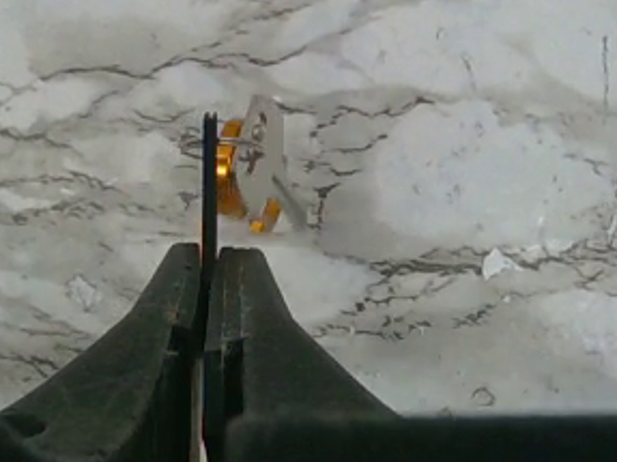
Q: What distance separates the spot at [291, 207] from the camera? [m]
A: Roughly 0.253 m.
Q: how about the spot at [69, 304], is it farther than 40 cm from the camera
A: No.
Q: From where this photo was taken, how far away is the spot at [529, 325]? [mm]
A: Roughly 244 mm.
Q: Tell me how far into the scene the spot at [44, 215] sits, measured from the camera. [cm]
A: Roughly 26.1 cm.
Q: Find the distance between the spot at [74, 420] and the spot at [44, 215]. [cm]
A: Roughly 19.7 cm.
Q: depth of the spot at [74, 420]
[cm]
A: Roughly 7.6 cm.
